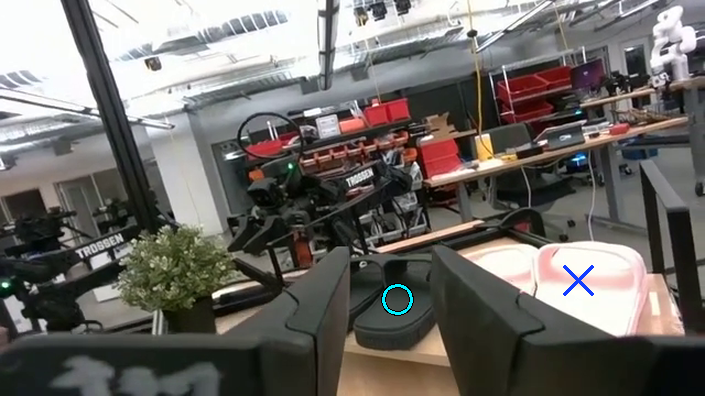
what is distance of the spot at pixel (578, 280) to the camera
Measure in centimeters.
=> 38.3
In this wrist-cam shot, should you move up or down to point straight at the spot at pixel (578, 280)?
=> down
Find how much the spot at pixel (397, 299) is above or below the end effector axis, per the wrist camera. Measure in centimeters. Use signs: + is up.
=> -23.0
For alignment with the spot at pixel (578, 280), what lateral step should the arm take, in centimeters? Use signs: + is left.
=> -23.2
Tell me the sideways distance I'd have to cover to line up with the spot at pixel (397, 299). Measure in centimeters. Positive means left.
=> -4.4
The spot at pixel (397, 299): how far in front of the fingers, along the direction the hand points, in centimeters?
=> 29.4
